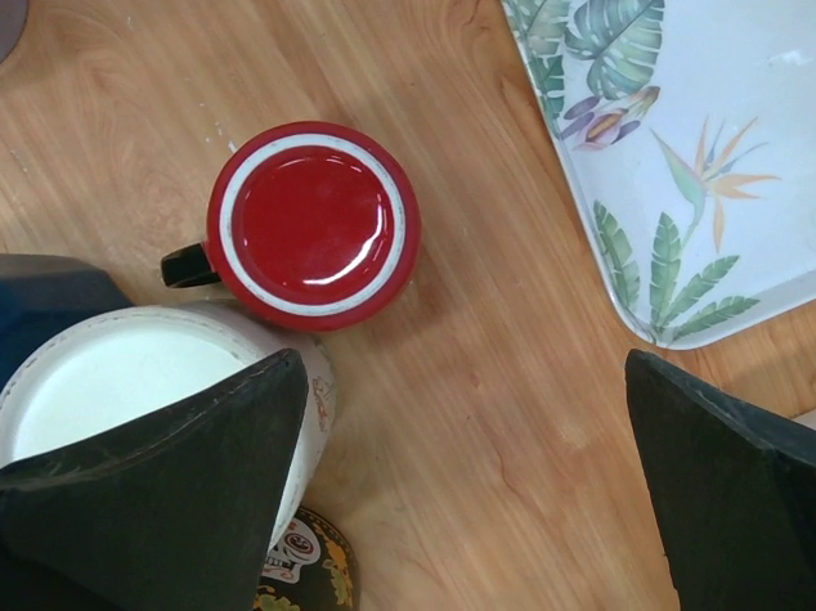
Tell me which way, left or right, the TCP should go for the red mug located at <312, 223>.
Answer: left
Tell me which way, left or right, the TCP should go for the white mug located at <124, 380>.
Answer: left
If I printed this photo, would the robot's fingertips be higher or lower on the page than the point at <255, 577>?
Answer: higher
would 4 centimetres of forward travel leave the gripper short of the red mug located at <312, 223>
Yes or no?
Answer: yes
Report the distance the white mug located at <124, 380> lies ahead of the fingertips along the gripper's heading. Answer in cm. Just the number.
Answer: 1.2
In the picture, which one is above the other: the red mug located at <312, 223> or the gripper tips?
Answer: the red mug located at <312, 223>
